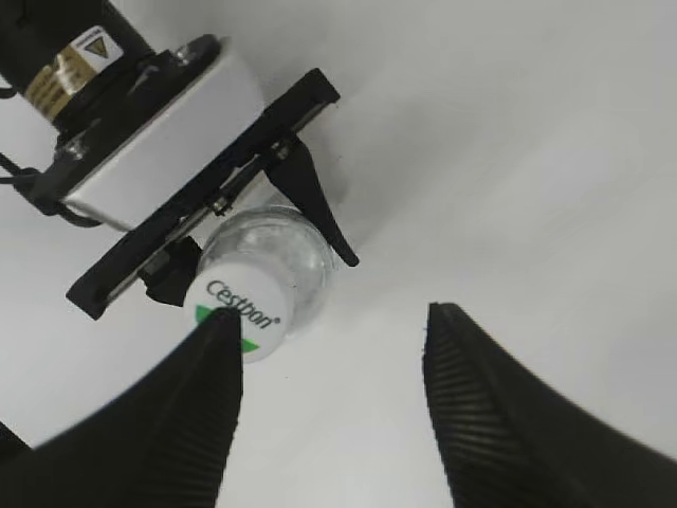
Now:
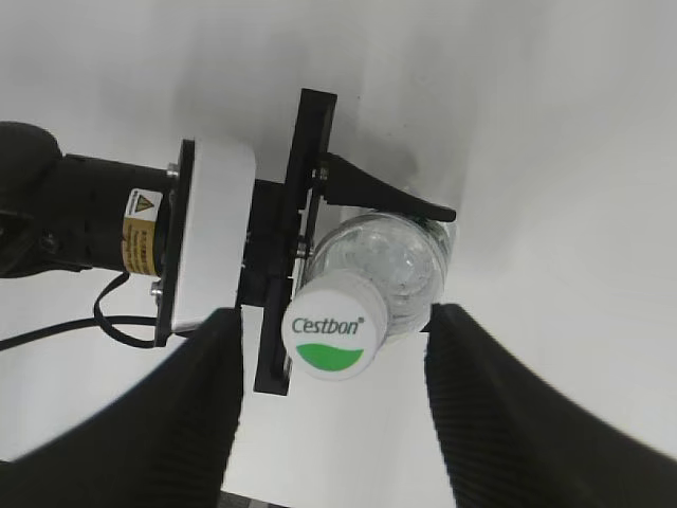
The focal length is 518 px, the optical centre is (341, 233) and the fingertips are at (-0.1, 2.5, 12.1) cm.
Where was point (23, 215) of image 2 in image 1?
out of view
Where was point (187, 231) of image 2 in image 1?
[155, 123]
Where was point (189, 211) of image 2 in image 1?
[173, 106]
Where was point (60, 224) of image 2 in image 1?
out of view
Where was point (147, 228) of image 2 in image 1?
[85, 73]
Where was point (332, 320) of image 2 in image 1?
[250, 304]
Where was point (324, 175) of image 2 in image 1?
[283, 154]
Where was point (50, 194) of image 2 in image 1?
out of view
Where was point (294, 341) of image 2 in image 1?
[200, 299]
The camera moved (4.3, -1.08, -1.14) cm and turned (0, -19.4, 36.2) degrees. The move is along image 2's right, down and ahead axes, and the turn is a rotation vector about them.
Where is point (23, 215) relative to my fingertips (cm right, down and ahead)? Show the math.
Match in image 1: out of view, so can't triangulate
Depth by eye ~ 24.8 cm
Right of the camera ~ -15.0 cm
Down from the camera ~ -0.9 cm
Offset = (right, down, depth) - fingertips = (-15.0, -0.9, 24.8) - (-0.1, 2.5, 12.1) = (-14.9, -3.4, 12.7) cm
Would the fingertips close on that exact spot? no
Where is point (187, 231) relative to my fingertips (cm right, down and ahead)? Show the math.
Match in image 1: (155, 123)
Lens distortion: small
With the camera's turn undone = (155, 123) rotated by (0, 19.4, -36.2) degrees = (301, 201)
Shift in x = 301 - 187 = 114 px
Pixels from centre = 301 - 341 = -40 px
Depth = (focal length * move right - pixels from centre * move ahead) / shift = (518 * 4.3 - (-40) * (-1.14)) / 114 = (2227.4 - 45.6) / 114 = 2181.8 / 114 = 19.1 cm
Right of the camera = (x - centre x) * depth / focal length = (187 - 341) * 19.1 / 518 = -5.7 cm
Down from the camera = (y - centre y) * depth / focal length = (231 - 233) * 19.1 / 518 = -0.1 cm
Offset = (right, down, depth) - fingertips = (-5.7, -0.1, 19.1) - (-0.1, 2.5, 12.1) = (-5.6, -2.6, 7.0) cm
Would the fingertips close on that exact spot? no
